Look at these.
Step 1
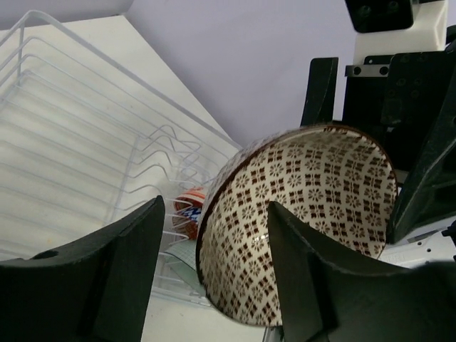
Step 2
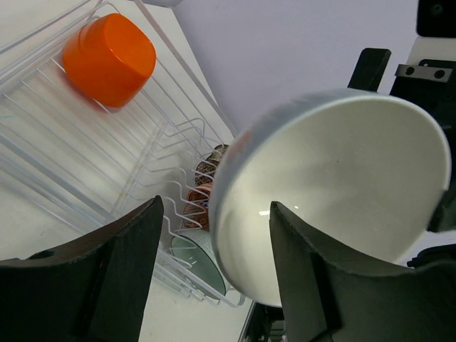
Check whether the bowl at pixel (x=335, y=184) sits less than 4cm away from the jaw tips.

No

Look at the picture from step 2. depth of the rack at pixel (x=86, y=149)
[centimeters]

Looks like 39.1cm.

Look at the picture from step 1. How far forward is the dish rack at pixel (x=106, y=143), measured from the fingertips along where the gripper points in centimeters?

The dish rack at pixel (x=106, y=143) is 26.4cm ahead.

